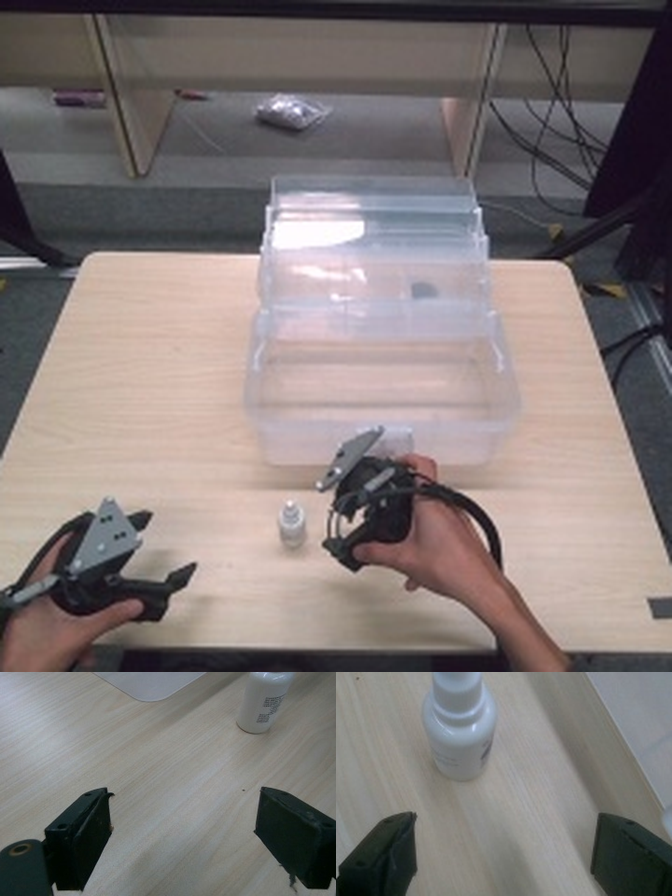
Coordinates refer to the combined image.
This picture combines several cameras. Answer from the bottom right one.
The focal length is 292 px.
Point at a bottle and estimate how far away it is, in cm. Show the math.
Position in the image: (460, 719)
Edges: (423, 716), (496, 716)
Size in pixels = 496 - 423 = 73 px
Physical size ≈ 3.0 cm
Distance from the camera = focal length * physical size / size in pixels = 292 * 3.0 / 73 = 12.0 cm
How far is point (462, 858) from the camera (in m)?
0.155
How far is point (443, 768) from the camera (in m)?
0.150
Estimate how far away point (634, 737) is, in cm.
17.1
